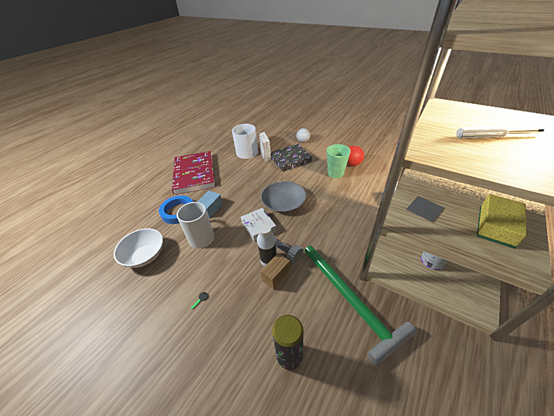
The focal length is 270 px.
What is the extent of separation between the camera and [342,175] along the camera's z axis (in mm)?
945

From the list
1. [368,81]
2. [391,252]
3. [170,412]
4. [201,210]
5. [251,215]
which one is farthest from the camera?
[368,81]

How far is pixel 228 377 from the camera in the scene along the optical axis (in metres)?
0.521

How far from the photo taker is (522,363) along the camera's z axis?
0.509 meters

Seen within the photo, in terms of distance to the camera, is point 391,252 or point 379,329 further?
point 391,252

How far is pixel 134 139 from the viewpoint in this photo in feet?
4.049

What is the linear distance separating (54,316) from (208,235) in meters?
0.396

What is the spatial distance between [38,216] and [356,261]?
102.4cm

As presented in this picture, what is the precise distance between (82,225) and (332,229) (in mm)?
781

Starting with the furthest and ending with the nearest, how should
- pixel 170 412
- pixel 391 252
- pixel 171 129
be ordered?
pixel 171 129, pixel 391 252, pixel 170 412

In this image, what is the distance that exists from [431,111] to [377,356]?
481 mm

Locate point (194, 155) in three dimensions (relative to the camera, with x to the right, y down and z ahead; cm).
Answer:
(-32.5, -20.7, 106.1)

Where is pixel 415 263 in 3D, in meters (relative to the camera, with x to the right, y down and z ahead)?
(0.342, 0.136, 0.663)

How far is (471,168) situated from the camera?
1.274 feet

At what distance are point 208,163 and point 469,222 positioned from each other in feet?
2.704

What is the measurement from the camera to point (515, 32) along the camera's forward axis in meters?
0.286

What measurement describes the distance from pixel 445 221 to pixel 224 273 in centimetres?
51.9

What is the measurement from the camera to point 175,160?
1.043 m

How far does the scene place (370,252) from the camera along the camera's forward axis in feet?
1.884

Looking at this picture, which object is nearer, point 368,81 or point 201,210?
point 201,210

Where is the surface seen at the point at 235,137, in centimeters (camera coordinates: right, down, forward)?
(-15.6, -26.6, 101.2)

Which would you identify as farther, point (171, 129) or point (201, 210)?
point (171, 129)

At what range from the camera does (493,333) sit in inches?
21.16
